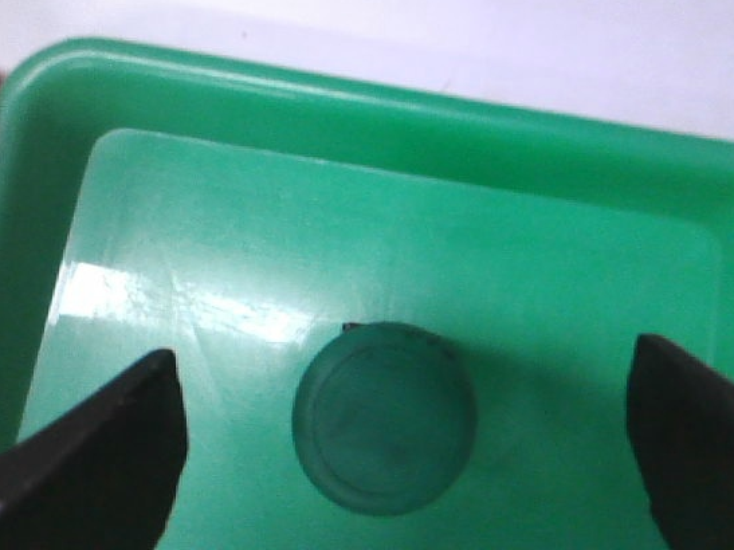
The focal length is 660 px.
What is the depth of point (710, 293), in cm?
22.6
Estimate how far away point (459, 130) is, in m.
0.206
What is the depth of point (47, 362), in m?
0.211
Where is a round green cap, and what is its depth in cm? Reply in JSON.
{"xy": [385, 419], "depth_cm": 14.1}
